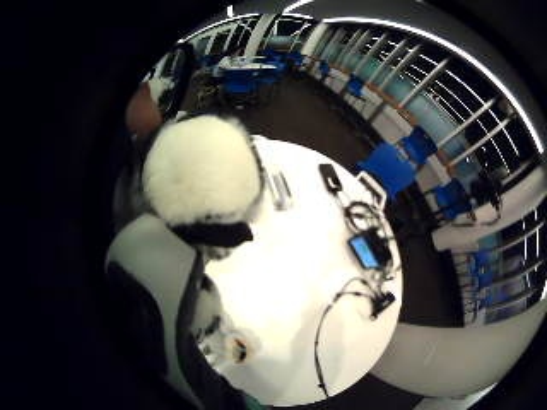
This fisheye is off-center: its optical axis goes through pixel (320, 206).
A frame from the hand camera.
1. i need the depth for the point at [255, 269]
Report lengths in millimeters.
296 millimeters.
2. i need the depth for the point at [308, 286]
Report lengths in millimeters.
334 millimeters.
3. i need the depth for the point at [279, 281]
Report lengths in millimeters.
311 millimeters.
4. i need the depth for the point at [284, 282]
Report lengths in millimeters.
314 millimeters.
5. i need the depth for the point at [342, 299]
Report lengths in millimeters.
344 millimeters.
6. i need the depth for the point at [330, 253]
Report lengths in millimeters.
396 millimeters.
